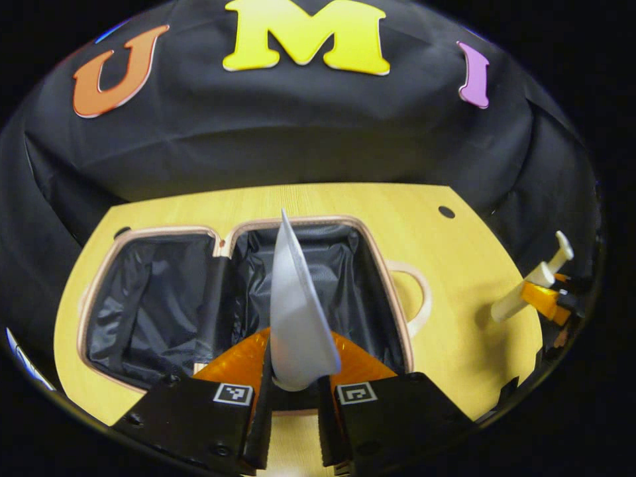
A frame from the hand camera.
Could you estimate how far the light wooden table at (471, 265) is from the camera?
[A] 0.376 m
[B] 0.528 m
A
Could you estimate how far the suitcase handle at (418, 298) is from the camera?
[A] 1.257 m
[B] 0.793 m
[C] 0.500 m
[D] 0.316 m
D
Could you estimate how far the point at (391, 201) is from the camera?
[A] 0.780 m
[B] 0.497 m
B
Could you estimate how far the point at (160, 140) is from the camera?
[A] 0.801 m
[B] 1.282 m
[C] 0.313 m
[D] 0.501 m
C
Could you estimate how far the point at (236, 114) is from the camera?
[A] 0.178 m
[B] 0.098 m
[C] 0.323 m
C
